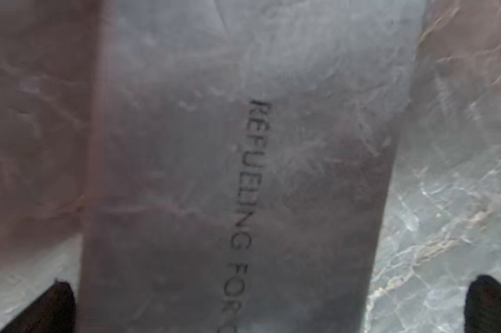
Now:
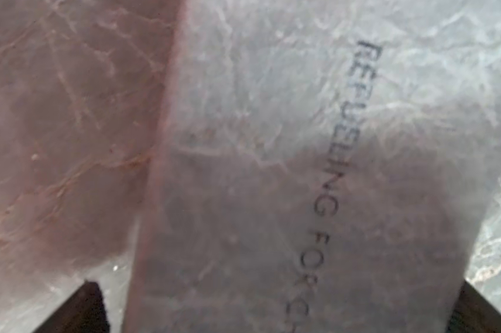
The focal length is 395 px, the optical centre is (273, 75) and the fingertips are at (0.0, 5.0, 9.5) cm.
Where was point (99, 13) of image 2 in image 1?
[21, 80]
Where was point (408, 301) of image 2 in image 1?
[323, 310]
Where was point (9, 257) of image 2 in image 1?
out of view
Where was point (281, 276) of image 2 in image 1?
[209, 305]
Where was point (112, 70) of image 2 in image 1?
[37, 130]
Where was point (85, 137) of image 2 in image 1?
[15, 193]
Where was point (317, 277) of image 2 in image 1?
[241, 302]
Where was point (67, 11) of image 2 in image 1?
out of view
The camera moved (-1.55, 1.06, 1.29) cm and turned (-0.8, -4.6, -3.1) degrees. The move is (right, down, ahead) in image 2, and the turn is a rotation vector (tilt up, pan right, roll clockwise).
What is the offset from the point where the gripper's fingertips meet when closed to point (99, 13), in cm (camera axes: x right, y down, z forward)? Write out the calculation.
Match in image 1: (21, 80)
Lens distortion: small, but non-square pixels can throw off triangulation
Depth by eye ≈ 9.8 cm
Right of the camera = (x − centre x) × depth / focal length = (99 − 273) × 9.8 / 395 = -4.3 cm
Down from the camera = (y − centre y) × depth / focal length = (13 − 75) × 9.8 / 395 = -1.5 cm
From the fingertips = (right, down, depth) − fingertips = (-4.3, -1.5, 9.8) − (0.0, 5.0, 9.5) = (-4.3, -6.5, 0.3) cm
If I closed now, would that point be between the fingertips? no
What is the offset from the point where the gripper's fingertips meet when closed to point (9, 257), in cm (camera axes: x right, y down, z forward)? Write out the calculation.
Match in image 1: out of view, so can't triangulate
Depth by eye ≈ 10.9 cm
Right of the camera ≈ -7.3 cm
Down from the camera ≈ 4.7 cm
From the fingertips = (right, down, depth) − fingertips = (-7.3, 4.7, 10.9) − (0.0, 5.0, 9.5) = (-7.3, -0.3, 1.4) cm
If I closed now, would that point be between the fingertips? no
